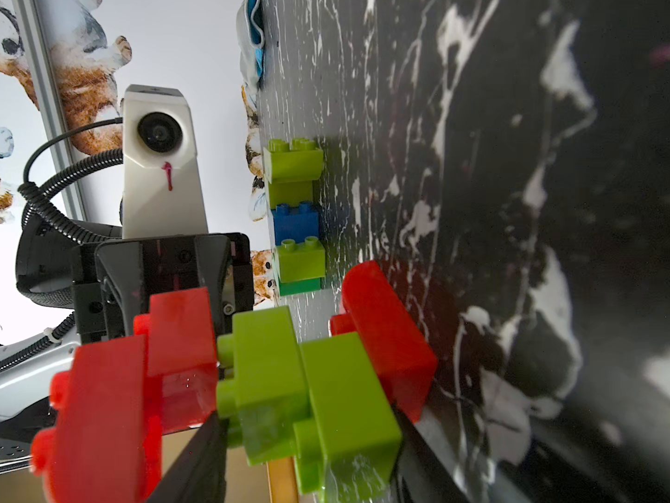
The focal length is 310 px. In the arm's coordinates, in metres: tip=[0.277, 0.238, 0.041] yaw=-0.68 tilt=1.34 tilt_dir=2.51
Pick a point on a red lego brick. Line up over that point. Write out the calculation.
Red lego brick: pixel (401, 354)
Going straight down, the gripper lands at: (311, 426)
Gap right in the image ≈ 0.001 m
Gap up in the image ≈ 0.023 m
Image right, in the arm's axes = (cos(yaw), sin(yaw)) = (cos(-0.68), sin(-0.68)) = (0.778, -0.629)
Image up, in the arm's axes = (-sin(yaw), cos(yaw)) = (0.629, 0.778)
Move = gap right × image right + gap up × image up = 0.001 × (0.778, -0.629) + 0.023 × (0.629, 0.778) = (0.015, 0.017) m
Target = tip + move = (0.277, 0.238) + (0.015, 0.017) = (0.292, 0.255) m
Length of the move = √(0.015² + 0.017²) = 0.023 m
Already lined up (within 0.02 m)? 0.023 ≥ 0.02, so no
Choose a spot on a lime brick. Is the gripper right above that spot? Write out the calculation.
Lime brick: pixel (348, 439)
Going straight down, the gripper lands at: (311, 426)
Gap right in the image ≈ 0.018 m
Gap up in the image ≈ 0.019 m (measured parallel to the ground, though from here the point appears below the landing spot)
Image right, in the arm's axes = (cos(yaw), sin(yaw)) = (cos(-0.68), sin(-0.68)) = (0.778, -0.629)
Image up, in the arm's axes = (-sin(yaw), cos(yaw)) = (0.629, 0.778)
Move = gap right × image right + gap up × image up = 0.018 × (0.778, -0.629) + 0.019 × (0.629, 0.778) = (0.026, 0.003) m
Target = tip + move = (0.277, 0.238) + (0.026, 0.003) = (0.303, 0.241) m
Length of the move = √(0.026² + 0.003²) = 0.026 m
Lined up (within 0.02 m)? 0.026 ≥ 0.02, so no
